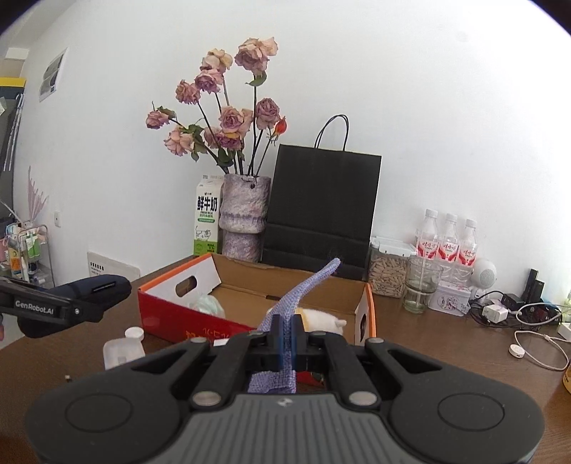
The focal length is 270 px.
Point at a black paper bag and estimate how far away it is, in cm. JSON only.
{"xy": [324, 192], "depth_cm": 60.3}
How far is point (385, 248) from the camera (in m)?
0.580
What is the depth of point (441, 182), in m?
0.603
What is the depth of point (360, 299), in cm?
49.2
